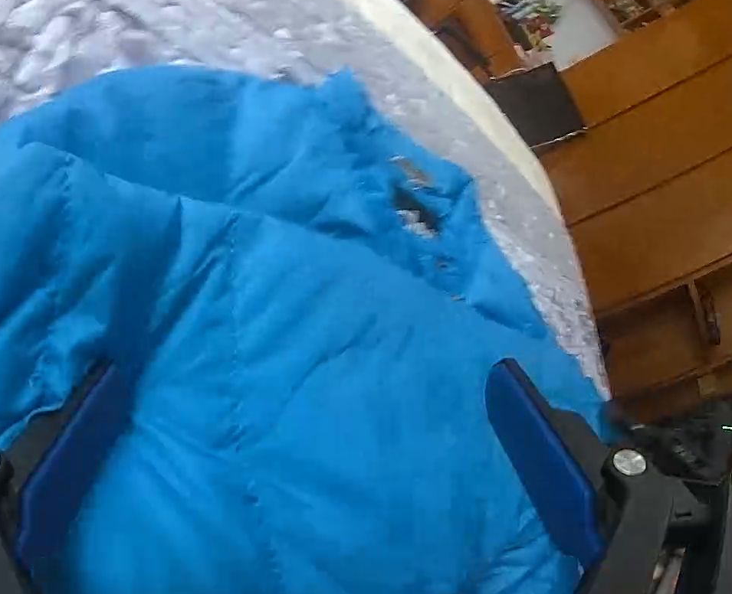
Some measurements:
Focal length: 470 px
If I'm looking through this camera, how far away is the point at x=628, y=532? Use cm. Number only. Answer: 6.1
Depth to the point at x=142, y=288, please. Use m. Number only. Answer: 0.123
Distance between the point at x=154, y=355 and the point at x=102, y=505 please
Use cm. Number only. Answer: 4.7
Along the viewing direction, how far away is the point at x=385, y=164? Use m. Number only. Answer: 0.288
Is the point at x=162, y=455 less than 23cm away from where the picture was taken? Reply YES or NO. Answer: YES
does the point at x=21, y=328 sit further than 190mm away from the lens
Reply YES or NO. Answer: NO
